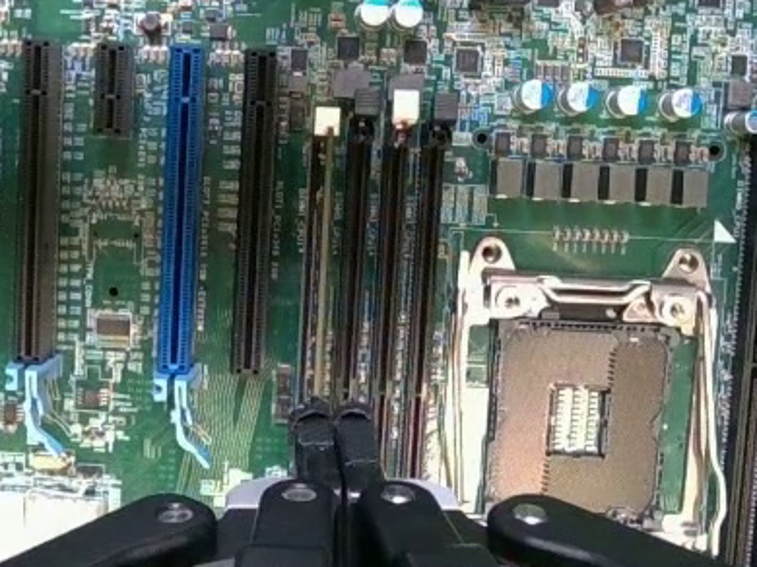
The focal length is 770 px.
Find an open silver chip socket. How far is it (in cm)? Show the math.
Position in the image: (592, 412)
Opposite edges: (447, 385), (714, 399)
Size in pixels = √((714 - 447)² + (399 - 385)²) = 267 px
Actual size ≈ 7.5 cm
Depth = focal length × actual size / size in pixels = 770 × 7.5 / 267 = 21.6 cm
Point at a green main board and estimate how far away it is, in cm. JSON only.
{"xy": [138, 230], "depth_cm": 21.9}
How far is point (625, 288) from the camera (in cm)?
21.5
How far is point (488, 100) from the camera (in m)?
0.215
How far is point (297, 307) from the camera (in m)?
0.219
